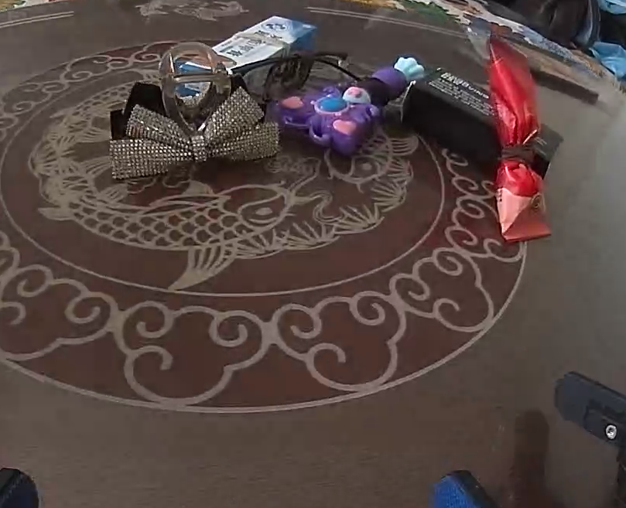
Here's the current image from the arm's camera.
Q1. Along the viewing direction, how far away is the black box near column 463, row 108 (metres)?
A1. About 0.284 m from the camera.

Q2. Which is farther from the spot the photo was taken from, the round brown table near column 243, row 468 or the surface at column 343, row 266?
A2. The surface at column 343, row 266 sits farther back.

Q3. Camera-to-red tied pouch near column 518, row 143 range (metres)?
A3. Approximately 0.256 m.

